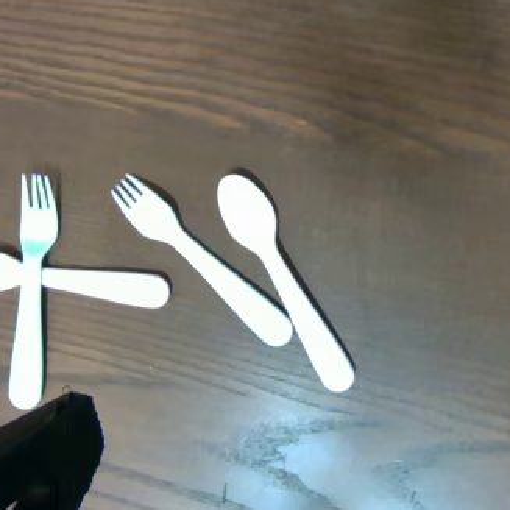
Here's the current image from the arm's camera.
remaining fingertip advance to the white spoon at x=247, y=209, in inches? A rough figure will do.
10 in
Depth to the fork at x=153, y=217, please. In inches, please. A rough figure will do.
14 in
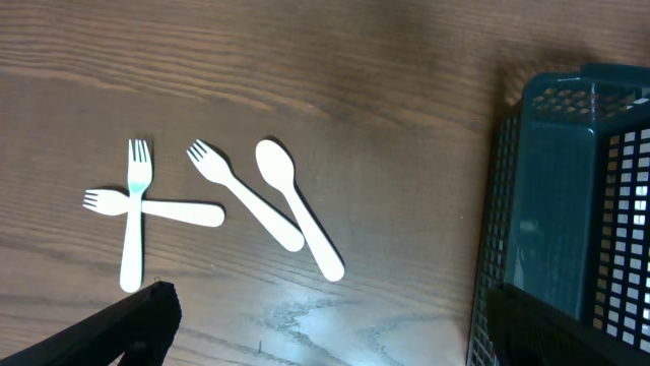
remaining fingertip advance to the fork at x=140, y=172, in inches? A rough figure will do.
10 in
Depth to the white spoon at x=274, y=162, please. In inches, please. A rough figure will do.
14 in
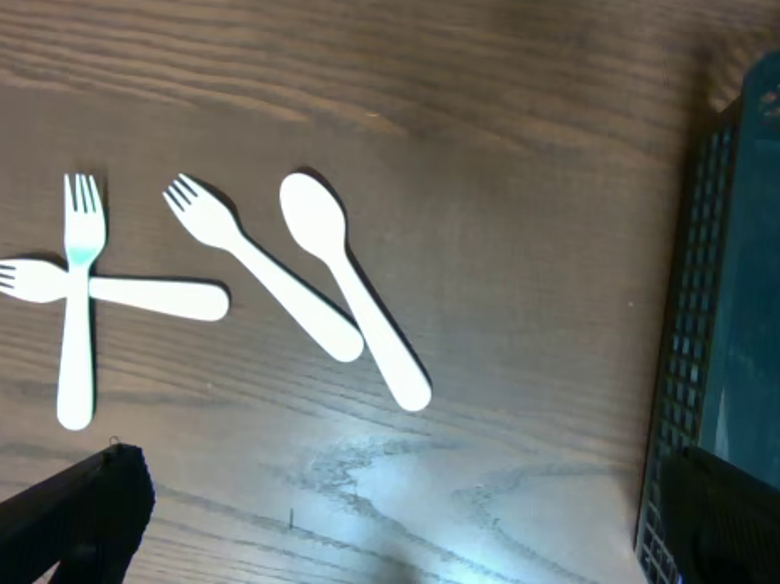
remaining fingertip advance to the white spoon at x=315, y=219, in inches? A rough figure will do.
10 in
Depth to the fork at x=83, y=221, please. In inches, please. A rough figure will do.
14 in
